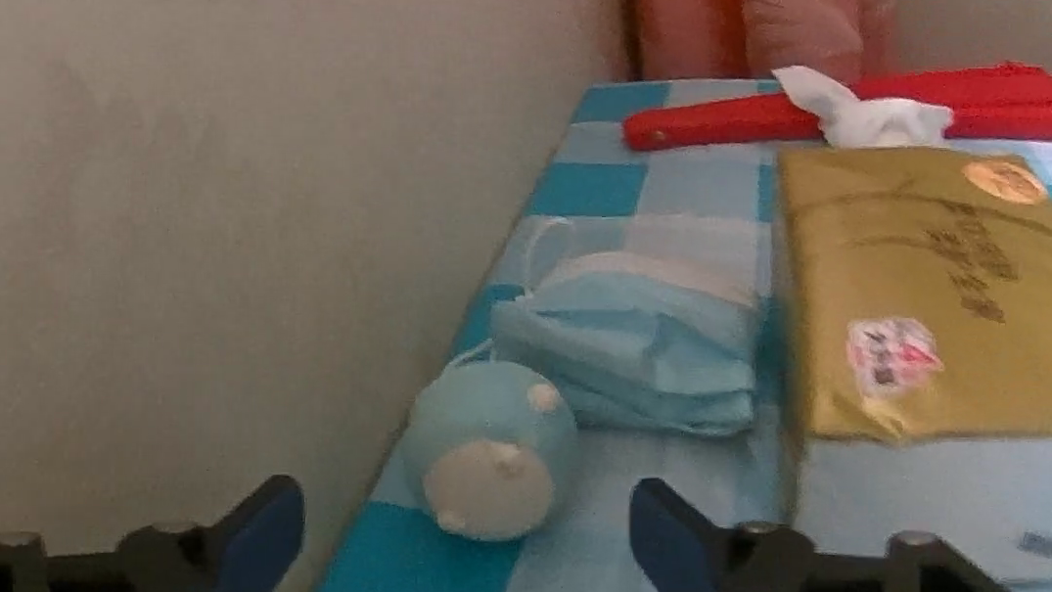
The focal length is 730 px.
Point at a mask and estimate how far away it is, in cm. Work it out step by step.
Pixel: (642, 342)
Edges: (492, 328), (753, 352)
Size in pixels = sqrt((753 - 492)**2 + (352 - 328)**2) = 262 px
True size ~ 7.8 cm
Depth = focal length * true size / size in pixels = 730 * 7.8 / 262 = 21.7 cm
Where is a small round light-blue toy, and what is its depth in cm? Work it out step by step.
Pixel: (489, 439)
Edges: (471, 537), (506, 362)
Size in pixels = sqrt((506 - 471)**2 + (537 - 362)**2) = 178 px
True size ~ 4.7 cm
Depth = focal length * true size / size in pixels = 730 * 4.7 / 178 = 19.3 cm
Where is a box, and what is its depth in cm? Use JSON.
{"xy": [974, 391], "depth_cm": 12.6}
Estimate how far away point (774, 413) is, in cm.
21.1
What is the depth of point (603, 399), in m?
0.216
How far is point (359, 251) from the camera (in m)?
0.217
